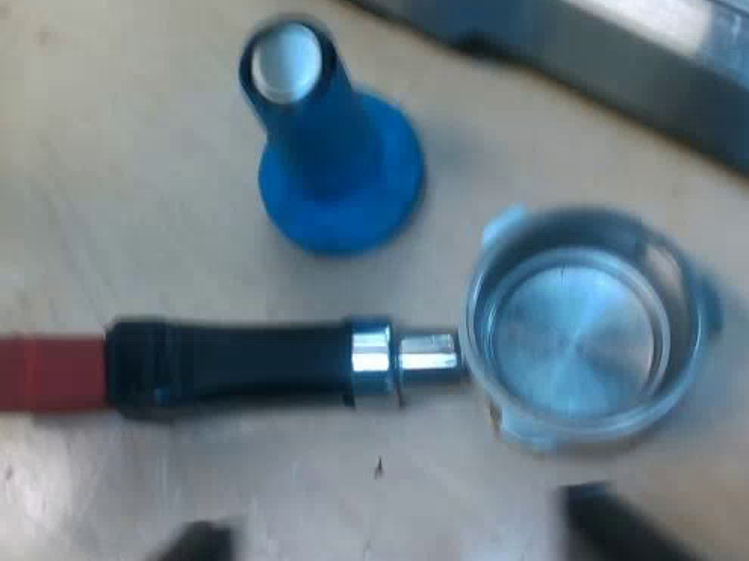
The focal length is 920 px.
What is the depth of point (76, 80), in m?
0.313
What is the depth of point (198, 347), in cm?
25.8
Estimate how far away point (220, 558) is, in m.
0.114
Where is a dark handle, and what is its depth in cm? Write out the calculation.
Location: (167, 368)
Edge pixels: (108, 368), (351, 368)
Size in the image = 351 - 108 = 243 px
Real size ≈ 6.8 cm
Depth = focal length × real size / size in the image = 920 × 6.8 / 243 = 25.7 cm
